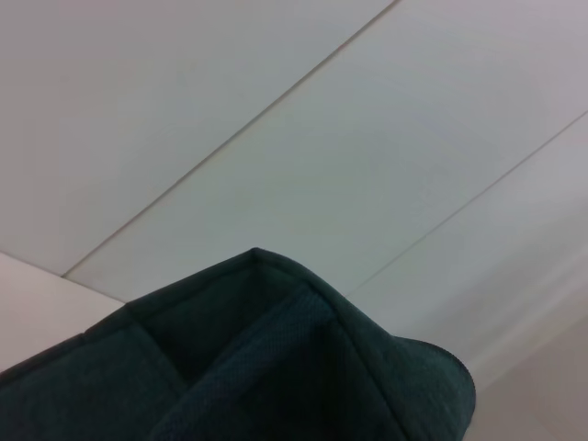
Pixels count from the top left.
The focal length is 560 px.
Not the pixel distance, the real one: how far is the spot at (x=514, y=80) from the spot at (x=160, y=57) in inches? Roughly 14.7 inches
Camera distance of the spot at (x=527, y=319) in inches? Roughly 49.9 inches
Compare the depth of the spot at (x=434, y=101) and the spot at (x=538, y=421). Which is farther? The spot at (x=538, y=421)
